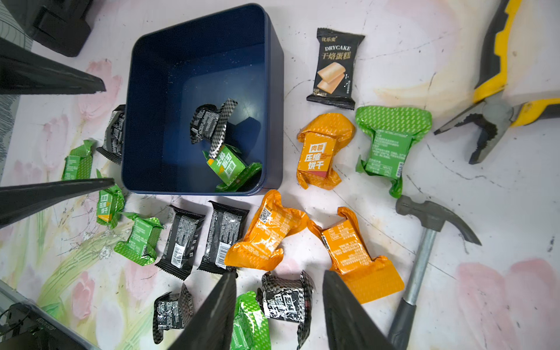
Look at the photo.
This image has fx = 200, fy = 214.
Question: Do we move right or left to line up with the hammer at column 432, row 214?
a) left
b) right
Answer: b

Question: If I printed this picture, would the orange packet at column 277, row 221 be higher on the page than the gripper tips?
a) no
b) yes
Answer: b

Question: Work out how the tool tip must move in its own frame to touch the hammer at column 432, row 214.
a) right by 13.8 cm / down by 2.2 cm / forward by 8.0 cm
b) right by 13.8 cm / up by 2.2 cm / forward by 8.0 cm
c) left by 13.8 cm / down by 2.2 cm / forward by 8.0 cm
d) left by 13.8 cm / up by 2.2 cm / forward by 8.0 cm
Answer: a

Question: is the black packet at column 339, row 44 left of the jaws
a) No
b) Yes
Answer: a

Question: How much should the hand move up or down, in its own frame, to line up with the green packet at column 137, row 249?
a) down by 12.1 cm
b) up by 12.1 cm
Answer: a

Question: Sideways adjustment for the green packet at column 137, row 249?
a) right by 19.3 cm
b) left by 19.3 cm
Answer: b

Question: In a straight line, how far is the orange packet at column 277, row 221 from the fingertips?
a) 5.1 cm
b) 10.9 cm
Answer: b

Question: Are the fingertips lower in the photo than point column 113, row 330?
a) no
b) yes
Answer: a

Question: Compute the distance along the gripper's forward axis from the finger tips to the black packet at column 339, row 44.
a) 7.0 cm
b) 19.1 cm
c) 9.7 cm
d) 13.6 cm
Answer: b

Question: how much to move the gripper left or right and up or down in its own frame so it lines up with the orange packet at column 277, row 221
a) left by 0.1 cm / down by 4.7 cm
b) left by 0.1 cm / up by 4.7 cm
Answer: a

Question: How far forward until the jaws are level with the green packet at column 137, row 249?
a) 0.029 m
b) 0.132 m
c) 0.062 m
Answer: b

